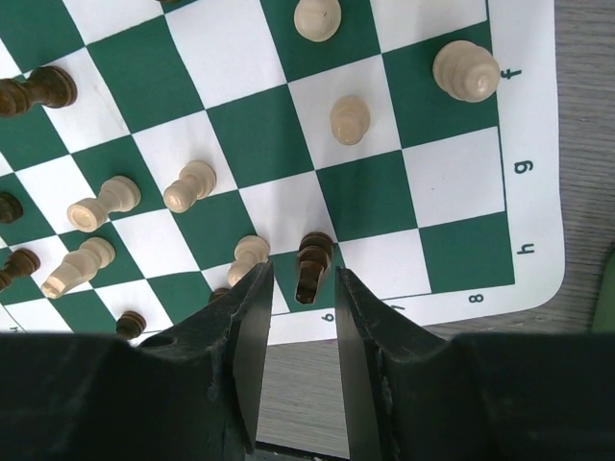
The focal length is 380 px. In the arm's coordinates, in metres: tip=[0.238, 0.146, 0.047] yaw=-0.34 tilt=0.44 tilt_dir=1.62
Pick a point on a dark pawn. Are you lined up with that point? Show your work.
Dark pawn: at (22, 263)
Going straight down, the gripper lands at: (301, 275)
Offset right in the picture ≈ -0.161 m
Offset up in the picture ≈ -0.026 m, ignoring height (the point only appears above the landing spot because of the viewpoint)
Picture right, in the arm's axes = (cos(yaw), sin(yaw)) = (cos(-0.34), sin(-0.34)) = (0.943, -0.333)
Picture up, in the arm's axes = (-sin(yaw), cos(yaw)) = (0.333, 0.943)
Move = offset right · picture right + offset up · picture up = -0.161 · (0.943, -0.333) + (-0.026) · (0.333, 0.943) = (-0.160, 0.029) m
Goal = tip + move = (0.238, 0.146) + (-0.160, 0.029) = (0.078, 0.175) m
Length of the move = √((-0.160)² + 0.029²) = 0.163 m
Lined up (within 0.02 m)? 0.163 ≥ 0.02, so no
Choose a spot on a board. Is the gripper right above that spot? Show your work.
Board: at (438, 208)
Going straight down, the gripper lands at: (301, 275)
Offset right in the picture ≈ 0.053 m
Offset up in the picture ≈ 0.020 m
Picture right, in the arm's axes = (cos(yaw), sin(yaw)) = (cos(-0.34), sin(-0.34)) = (0.943, -0.333)
Picture up, in the arm's axes = (-sin(yaw), cos(yaw)) = (0.333, 0.943)
Move = offset right · picture right + offset up · picture up = 0.053 · (0.943, -0.333) + 0.020 · (0.333, 0.943) = (0.057, 0.001) m
Goal = tip + move = (0.238, 0.146) + (0.057, 0.001) = (0.295, 0.147) m
Length of the move = √(0.057² + 0.001²) = 0.057 m
Lined up (within 0.02 m)? 0.057 ≥ 0.02, so no
